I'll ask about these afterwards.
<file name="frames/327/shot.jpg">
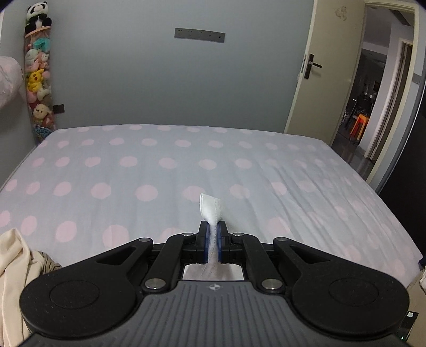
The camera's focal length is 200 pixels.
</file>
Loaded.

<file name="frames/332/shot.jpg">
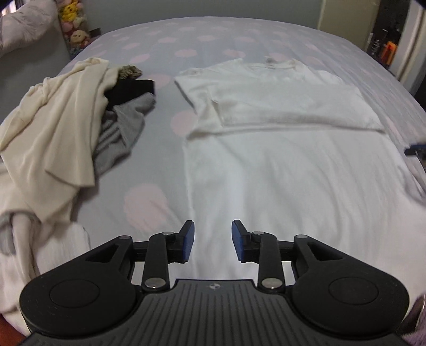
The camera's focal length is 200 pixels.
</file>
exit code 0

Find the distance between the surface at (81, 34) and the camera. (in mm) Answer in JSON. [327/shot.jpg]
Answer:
{"estimate_mm": 1037}
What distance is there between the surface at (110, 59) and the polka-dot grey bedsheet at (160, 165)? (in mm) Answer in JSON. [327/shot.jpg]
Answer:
{"estimate_mm": 1269}
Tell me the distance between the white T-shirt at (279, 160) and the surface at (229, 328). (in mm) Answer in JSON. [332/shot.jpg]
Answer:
{"estimate_mm": 282}
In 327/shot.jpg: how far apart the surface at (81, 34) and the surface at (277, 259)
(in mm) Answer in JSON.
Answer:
{"estimate_mm": 1910}
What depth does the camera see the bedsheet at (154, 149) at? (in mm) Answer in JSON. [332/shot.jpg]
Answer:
{"estimate_mm": 312}
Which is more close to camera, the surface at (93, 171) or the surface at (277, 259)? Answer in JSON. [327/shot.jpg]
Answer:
{"estimate": "surface at (277, 259)"}
